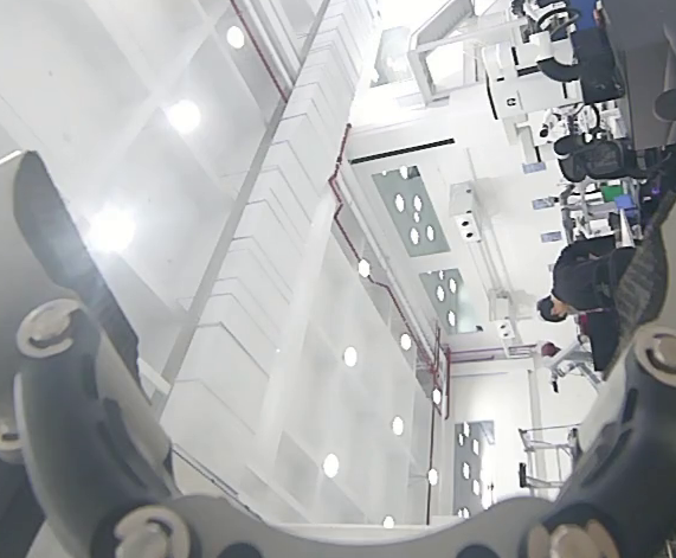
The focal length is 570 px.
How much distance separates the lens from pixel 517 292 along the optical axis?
7.30m

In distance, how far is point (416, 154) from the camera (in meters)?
6.50

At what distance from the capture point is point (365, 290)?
7.46 metres

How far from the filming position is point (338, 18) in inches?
275.53

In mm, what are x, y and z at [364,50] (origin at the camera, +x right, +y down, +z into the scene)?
(342, -3081, 7327)

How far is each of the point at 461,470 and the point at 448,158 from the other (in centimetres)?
426.1

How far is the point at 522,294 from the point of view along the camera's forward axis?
729.7 cm

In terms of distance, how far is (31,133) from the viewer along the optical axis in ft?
12.90

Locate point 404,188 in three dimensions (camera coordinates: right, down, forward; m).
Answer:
(0.809, -1.091, 6.874)

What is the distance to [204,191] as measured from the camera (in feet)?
19.12

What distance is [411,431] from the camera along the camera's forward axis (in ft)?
26.69

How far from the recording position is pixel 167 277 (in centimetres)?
539.0

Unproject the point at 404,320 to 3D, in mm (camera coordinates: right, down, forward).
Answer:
(925, 564, 8097)

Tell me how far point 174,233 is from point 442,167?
3.12 meters
